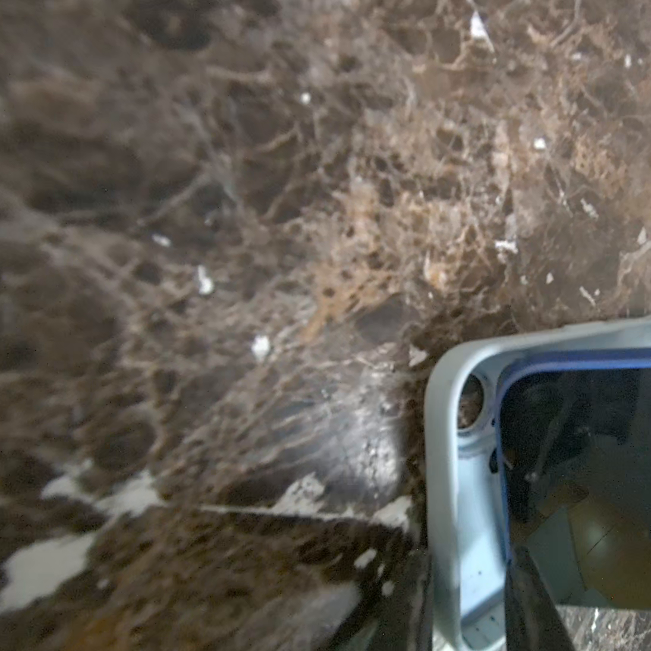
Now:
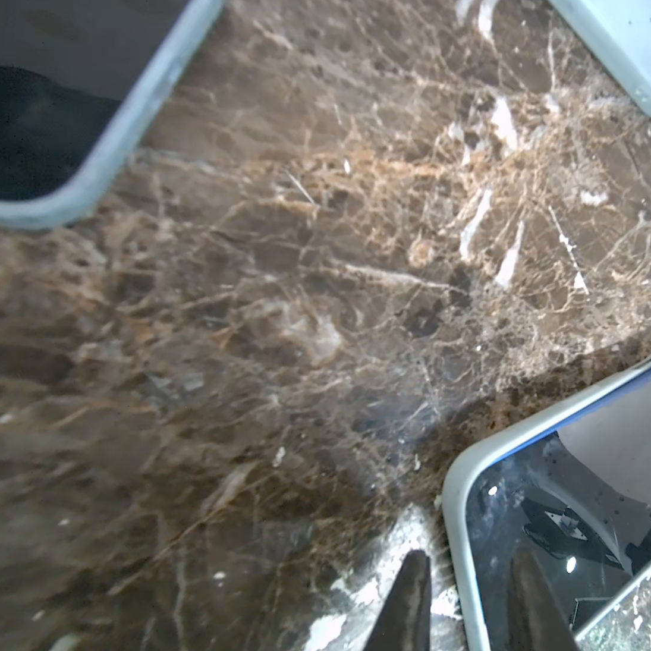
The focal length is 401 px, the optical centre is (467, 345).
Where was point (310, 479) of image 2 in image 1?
out of view
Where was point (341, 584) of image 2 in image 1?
[68, 486]
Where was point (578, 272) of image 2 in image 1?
[475, 13]
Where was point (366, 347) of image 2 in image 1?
[32, 42]
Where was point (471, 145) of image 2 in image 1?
out of view
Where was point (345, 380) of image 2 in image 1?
out of view
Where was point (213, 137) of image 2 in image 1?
out of view
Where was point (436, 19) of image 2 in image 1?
out of view
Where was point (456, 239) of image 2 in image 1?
out of view
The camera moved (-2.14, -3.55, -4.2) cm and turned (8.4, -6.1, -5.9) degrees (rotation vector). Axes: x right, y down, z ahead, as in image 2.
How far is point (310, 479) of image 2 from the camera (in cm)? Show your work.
In image 1: out of view, so can't triangulate
Depth by eye ≈ 9.9 cm
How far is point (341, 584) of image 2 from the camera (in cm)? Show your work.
In image 1: (68, 486)
Lens distortion: small, but non-square pixels can throw off triangulation
Depth by eye ≈ 10.3 cm
